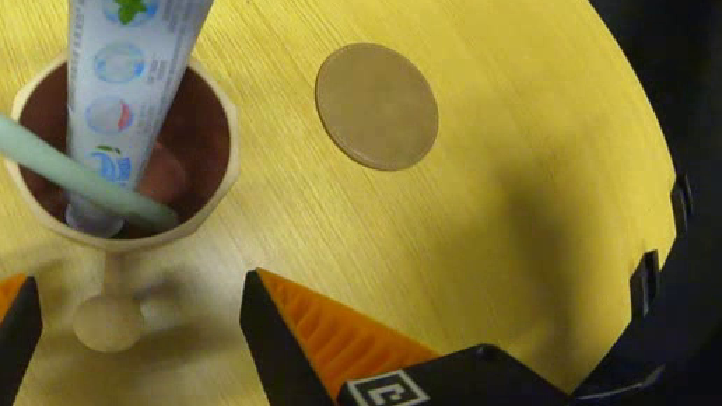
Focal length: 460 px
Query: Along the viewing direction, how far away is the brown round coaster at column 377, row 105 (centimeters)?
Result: Around 27.8 cm.
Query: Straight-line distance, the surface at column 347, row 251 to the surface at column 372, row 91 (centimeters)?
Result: Close to 11.2 cm.
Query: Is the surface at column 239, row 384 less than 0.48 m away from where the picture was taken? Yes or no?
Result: Yes
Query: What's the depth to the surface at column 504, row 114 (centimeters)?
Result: It's roughly 34.0 cm from the lens.
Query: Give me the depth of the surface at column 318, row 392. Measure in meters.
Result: I'd say 0.100 m.
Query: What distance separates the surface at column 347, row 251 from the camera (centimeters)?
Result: Approximately 24.8 cm.
